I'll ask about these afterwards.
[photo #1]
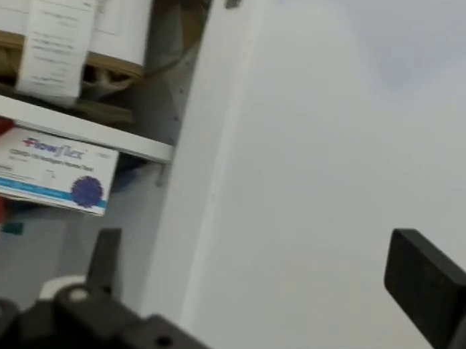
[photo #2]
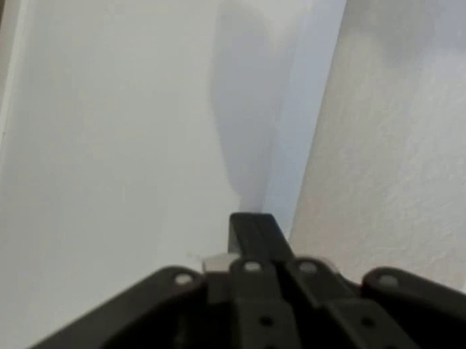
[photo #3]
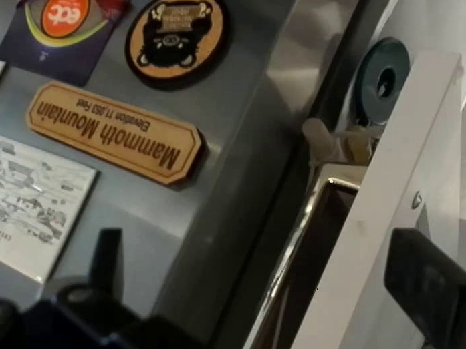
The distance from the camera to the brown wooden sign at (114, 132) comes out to 25 centimetres.
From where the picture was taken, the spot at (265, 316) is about 27 centimetres away.
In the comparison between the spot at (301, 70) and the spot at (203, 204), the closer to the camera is the spot at (203, 204).
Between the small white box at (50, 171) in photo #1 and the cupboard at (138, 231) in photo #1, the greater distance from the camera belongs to the cupboard.
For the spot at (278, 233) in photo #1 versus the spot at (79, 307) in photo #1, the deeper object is the spot at (278, 233) in photo #1.
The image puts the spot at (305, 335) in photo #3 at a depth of 22 centimetres.
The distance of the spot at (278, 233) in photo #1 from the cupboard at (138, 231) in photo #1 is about 19 centimetres.
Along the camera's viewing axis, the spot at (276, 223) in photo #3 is 29 centimetres out.
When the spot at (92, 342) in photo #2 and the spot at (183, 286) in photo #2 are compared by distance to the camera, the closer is the spot at (92, 342) in photo #2.
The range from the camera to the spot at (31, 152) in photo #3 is 26 centimetres.
